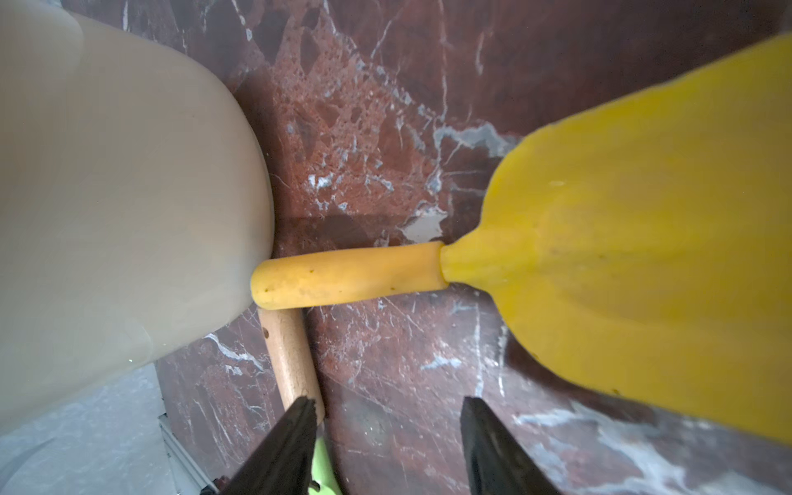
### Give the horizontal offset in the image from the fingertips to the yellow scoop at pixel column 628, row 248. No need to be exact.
Right 0.06m

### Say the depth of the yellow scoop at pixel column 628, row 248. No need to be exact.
0.07m

